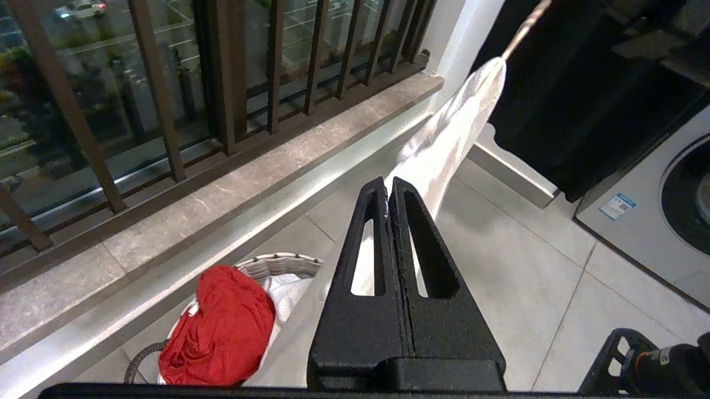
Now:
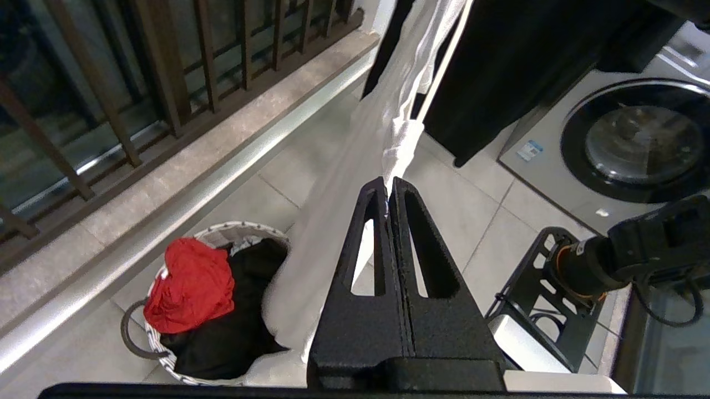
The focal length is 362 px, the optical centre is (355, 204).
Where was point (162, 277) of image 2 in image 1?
[189, 314]
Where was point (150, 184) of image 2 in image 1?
[190, 205]
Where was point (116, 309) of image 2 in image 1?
[125, 360]
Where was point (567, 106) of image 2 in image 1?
[669, 153]
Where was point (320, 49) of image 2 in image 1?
[384, 86]
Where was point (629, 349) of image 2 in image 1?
out of view
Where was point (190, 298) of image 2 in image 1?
[223, 346]
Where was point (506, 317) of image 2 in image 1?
out of view
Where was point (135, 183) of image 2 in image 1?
[173, 203]
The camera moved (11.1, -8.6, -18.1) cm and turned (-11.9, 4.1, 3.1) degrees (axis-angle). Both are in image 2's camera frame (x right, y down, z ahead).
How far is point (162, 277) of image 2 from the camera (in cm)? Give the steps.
Match in image 1: (189, 314)
Lens distortion: small
Corrected for the turn = (189, 314) rotated by (11.9, -4.1, -3.1) degrees = (169, 247)
Parallax in y = 247 - 277 = -30 px
Pixels from centre = 247 - 204 = 43 px
Depth = (focal length * move down - pixels from centre * move ahead) / parallax = (362 * (-8.6) - 43 * (-18.1)) / (-30) = (-3113.2 - (-778.3)) / (-30) = -2334.9 / (-30) = 77.8 cm
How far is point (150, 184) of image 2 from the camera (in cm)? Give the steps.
Match in image 1: (190, 205)
Lens distortion: small
Corrected for the turn = (190, 205) rotated by (11.9, -4.1, -3.1) degrees = (152, 138)
Parallax in y = 138 - 184 = -46 px
Pixels from centre = 138 - 204 = -66 px
Depth = (focal length * move down - pixels from centre * move ahead) / parallax = (362 * (-8.6) - (-66) * (-18.1)) / (-46) = (-3113.2 - 1194.6) / (-46) = -4307.8 / (-46) = 93.6 cm
